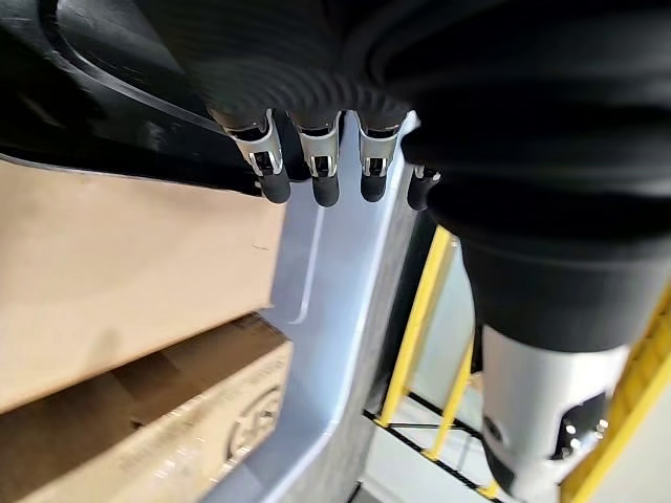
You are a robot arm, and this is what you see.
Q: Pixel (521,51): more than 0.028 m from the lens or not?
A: Yes
